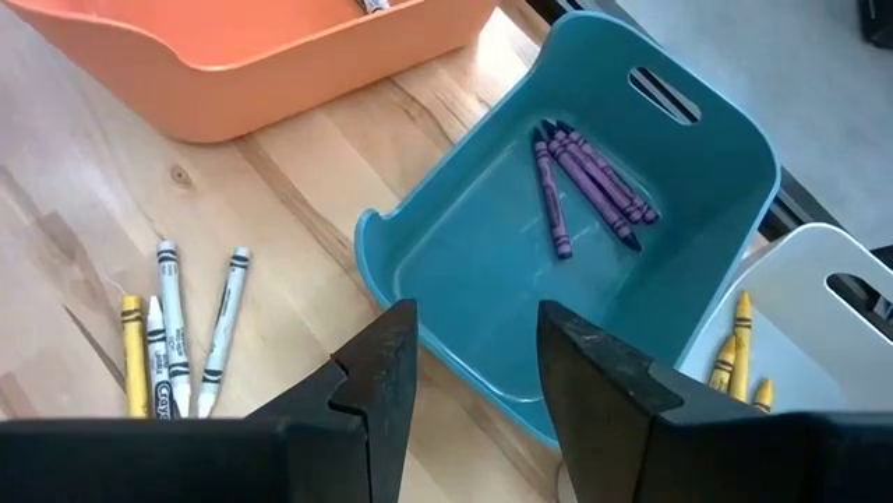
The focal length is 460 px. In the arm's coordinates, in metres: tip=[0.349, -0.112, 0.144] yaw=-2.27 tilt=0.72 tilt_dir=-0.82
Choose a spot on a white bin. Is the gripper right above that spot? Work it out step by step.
White bin: pixel (823, 329)
Where the gripper would land: (450, 363)
Error right in the image ≈ 0.228 m
Error up in the image ≈ 0.027 m
Image right, in the arm's axes = (cos(yaw), sin(yaw)) = (cos(-2.27), sin(-2.27)) = (-0.644, -0.765)
Image up, in the arm's axes = (-sin(yaw), cos(yaw)) = (0.765, -0.644)
Move = error right · image right + error up · image up = 0.228 · (-0.644, -0.765) + 0.027 · (0.765, -0.644) = (-0.126, -0.192) m
New position = tip + move = (0.349, -0.112) + (-0.126, -0.192) = (0.223, -0.304) m
Length of the move = √((-0.126)² + (-0.192)²) = 0.230 m
Lined up (within 0.02 m)? 0.230 ≥ 0.02, so no
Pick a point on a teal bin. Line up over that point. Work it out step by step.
Teal bin: pixel (461, 280)
Where the gripper would land: (450, 363)
Error right in the image ≈ 0.015 m
Error up in the image ≈ 0.054 m
Image right, in the arm's axes = (cos(yaw), sin(yaw)) = (cos(-2.27), sin(-2.27)) = (-0.644, -0.765)
Image up, in the arm's axes = (-sin(yaw), cos(yaw)) = (0.765, -0.644)
Move = error right · image right + error up · image up = 0.015 · (-0.644, -0.765) + 0.054 · (0.765, -0.644) = (0.032, -0.046) m
New position = tip + move = (0.349, -0.112) + (0.032, -0.046) = (0.381, -0.158) m
Length of the move = √(0.032² + (-0.046)²) = 0.056 m
Lined up already (within 0.02 m)? 0.056 ≥ 0.02, so no
